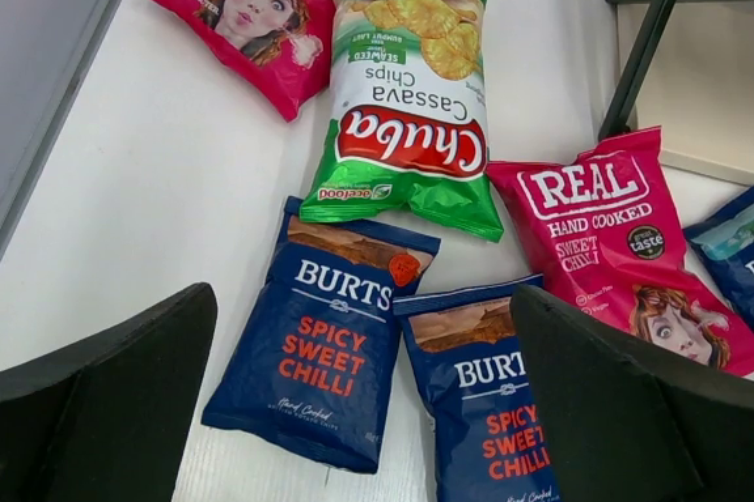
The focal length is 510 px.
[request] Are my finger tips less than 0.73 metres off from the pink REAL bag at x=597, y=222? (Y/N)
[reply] Y.
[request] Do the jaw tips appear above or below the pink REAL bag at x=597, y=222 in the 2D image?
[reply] Below.
